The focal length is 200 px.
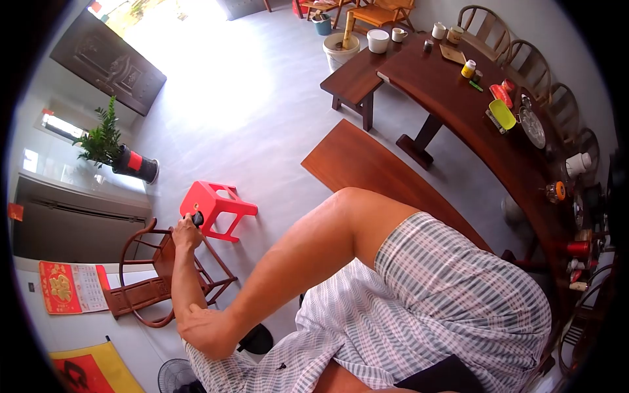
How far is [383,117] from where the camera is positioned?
5.465 feet

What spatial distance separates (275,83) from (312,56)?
485 millimetres

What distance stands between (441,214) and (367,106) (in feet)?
2.832

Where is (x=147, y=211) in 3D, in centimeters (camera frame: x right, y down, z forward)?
(-222.9, 15.7, 195.4)

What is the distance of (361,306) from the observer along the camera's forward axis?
242 mm

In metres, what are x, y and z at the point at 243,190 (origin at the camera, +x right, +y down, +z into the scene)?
(-0.621, -0.080, 1.636)

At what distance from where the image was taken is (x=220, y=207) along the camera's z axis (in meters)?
1.187

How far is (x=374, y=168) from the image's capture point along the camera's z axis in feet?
3.220

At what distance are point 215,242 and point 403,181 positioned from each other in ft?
4.870

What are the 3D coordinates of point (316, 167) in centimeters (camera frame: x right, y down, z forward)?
(-0.4, -16.3, 102.0)

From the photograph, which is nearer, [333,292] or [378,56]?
[333,292]

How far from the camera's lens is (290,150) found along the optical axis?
1618 millimetres

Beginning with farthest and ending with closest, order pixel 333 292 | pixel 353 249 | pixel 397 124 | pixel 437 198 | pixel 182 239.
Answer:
pixel 397 124
pixel 437 198
pixel 182 239
pixel 333 292
pixel 353 249

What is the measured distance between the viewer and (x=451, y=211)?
951 mm

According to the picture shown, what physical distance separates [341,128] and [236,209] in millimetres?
858

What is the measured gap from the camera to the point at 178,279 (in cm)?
36.9

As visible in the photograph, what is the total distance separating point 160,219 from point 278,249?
251.2cm

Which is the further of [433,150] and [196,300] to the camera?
[433,150]

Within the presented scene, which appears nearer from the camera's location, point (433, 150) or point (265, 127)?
point (433, 150)

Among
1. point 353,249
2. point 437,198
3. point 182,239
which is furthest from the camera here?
point 437,198

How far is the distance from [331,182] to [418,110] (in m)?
1.297

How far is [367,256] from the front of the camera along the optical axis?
0.712 feet

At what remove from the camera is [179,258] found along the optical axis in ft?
1.376
